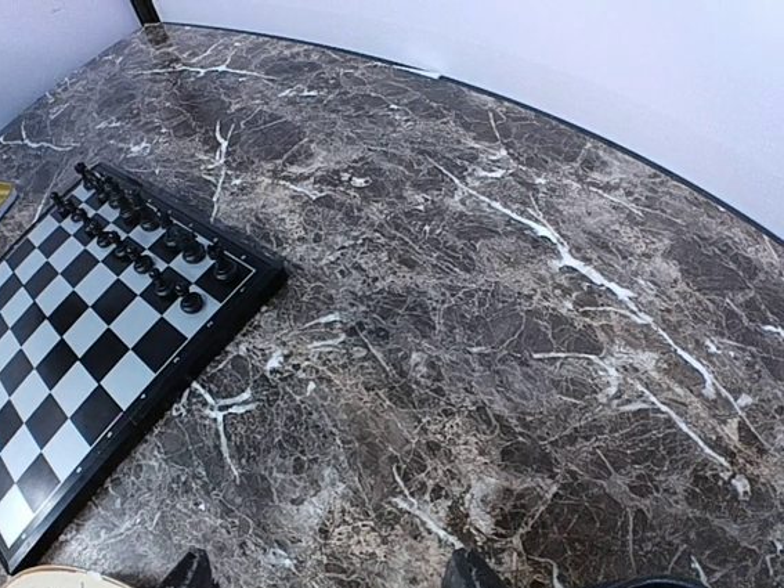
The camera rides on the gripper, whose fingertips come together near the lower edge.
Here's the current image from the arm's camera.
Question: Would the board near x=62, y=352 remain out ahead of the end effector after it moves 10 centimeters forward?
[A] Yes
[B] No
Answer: A

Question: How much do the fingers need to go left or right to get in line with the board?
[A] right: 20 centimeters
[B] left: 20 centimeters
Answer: B

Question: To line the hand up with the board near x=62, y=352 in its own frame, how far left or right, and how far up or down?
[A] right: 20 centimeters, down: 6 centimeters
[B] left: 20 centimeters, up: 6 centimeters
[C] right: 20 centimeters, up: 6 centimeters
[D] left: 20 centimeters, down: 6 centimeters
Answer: D

